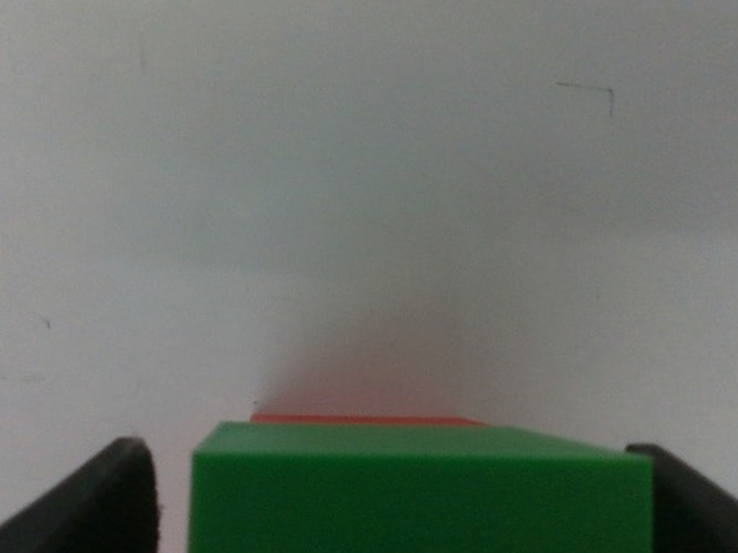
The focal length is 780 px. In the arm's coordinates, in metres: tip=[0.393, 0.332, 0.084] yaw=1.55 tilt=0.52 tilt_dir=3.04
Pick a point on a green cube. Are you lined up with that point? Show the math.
Green cube: pixel (419, 503)
Going straight down, the gripper lands at: (385, 495)
Error right in the picture ≈ 0.001 m
Error up in the picture ≈ 0.002 m
Picture right, in the arm's axes = (cos(yaw), sin(yaw)) = (cos(1.55), sin(1.55)) = (0.021, 1.000)
Picture up, in the arm's axes = (-sin(yaw), cos(yaw)) = (-1.000, 0.021)
Move = error right × picture right + error up × picture up = 0.001 × (0.021, 1.000) + 0.002 × (-1.000, 0.021) = (-0.002, 0.001) m
Goal = tip + move = (0.393, 0.332) + (-0.002, 0.001) = (0.391, 0.333) m
Distance to move = √((-0.002)² + 0.001²) = 0.002 m
Lined up (within 0.02 m)? 0.002 < 0.02, so yes
